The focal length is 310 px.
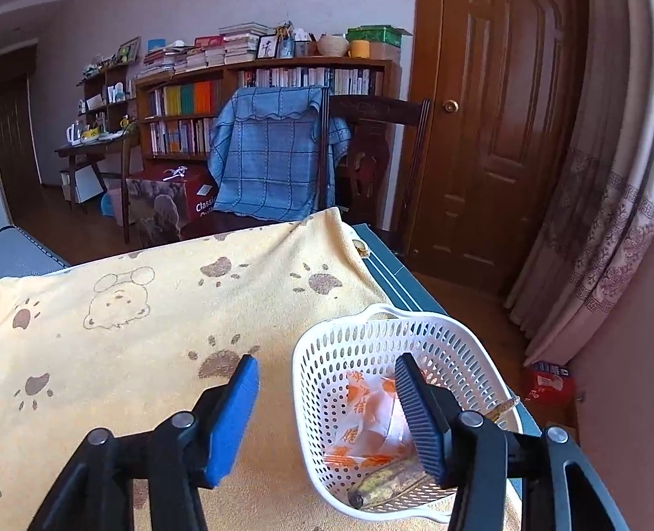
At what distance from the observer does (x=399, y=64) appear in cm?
112.9

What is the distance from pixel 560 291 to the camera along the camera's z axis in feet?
3.150

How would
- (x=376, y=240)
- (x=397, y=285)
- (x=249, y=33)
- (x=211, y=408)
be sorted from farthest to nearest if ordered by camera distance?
(x=249, y=33) → (x=376, y=240) → (x=397, y=285) → (x=211, y=408)

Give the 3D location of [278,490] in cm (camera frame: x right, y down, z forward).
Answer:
(-3.8, 17.5, 18.9)

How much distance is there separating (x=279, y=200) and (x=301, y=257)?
0.936 m

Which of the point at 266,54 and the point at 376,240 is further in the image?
the point at 266,54

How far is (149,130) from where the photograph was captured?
1674mm

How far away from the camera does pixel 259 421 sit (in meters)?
0.236

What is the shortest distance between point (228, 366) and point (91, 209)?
305.4cm

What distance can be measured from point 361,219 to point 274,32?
39.72 inches

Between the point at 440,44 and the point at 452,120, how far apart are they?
0.375 metres

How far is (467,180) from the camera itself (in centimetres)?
132.5

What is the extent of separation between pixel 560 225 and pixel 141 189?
2052 millimetres

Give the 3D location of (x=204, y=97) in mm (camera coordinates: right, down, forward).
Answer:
(-689, -967, 1450)

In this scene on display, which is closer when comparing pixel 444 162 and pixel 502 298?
pixel 444 162

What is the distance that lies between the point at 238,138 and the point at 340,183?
500 millimetres

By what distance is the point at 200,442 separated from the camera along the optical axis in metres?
0.066

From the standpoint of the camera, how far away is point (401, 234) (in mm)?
1176

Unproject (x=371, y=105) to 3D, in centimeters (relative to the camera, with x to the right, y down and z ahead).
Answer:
(16.1, -58.8, 100.7)

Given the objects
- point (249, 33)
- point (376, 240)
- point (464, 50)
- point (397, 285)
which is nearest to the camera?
point (397, 285)

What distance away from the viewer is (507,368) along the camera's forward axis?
109.3 centimetres

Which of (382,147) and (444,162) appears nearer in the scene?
(382,147)

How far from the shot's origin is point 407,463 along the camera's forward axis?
176mm
